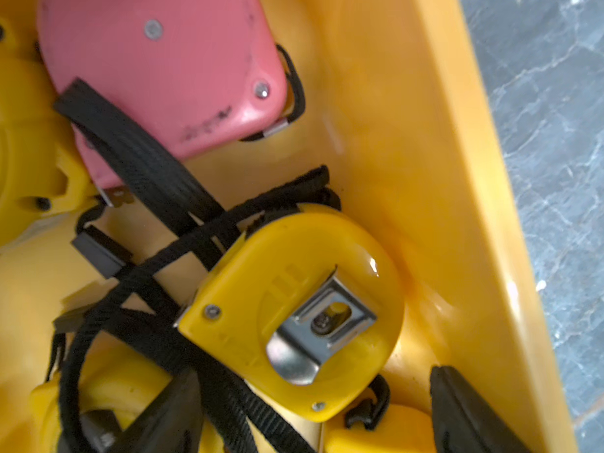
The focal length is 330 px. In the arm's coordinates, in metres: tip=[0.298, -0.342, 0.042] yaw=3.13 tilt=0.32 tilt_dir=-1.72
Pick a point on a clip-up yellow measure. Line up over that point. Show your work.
Clip-up yellow measure: pixel (295, 311)
Going straight down, the gripper lands at: (310, 390)
Gap right in the picture ≈ -0.003 m
Gap up in the picture ≈ 0.026 m
Picture right, in the arm's axes = (cos(yaw), sin(yaw)) = (cos(3.13), sin(3.13)) = (-1.000, 0.012)
Picture up, in the arm's axes = (-sin(yaw), cos(yaw)) = (-0.012, -1.000)
Move = gap right × picture right + gap up × picture up = -0.003 × (-1.000, 0.012) + 0.026 × (-0.012, -1.000) = (0.003, -0.026) m
Target = tip + move = (0.298, -0.342) + (0.003, -0.026) = (0.301, -0.368) m
Distance to move = √(0.003² + (-0.026)²) = 0.026 m
Lined up to begin with (within 0.02 m)? 0.026 ≥ 0.02, so no
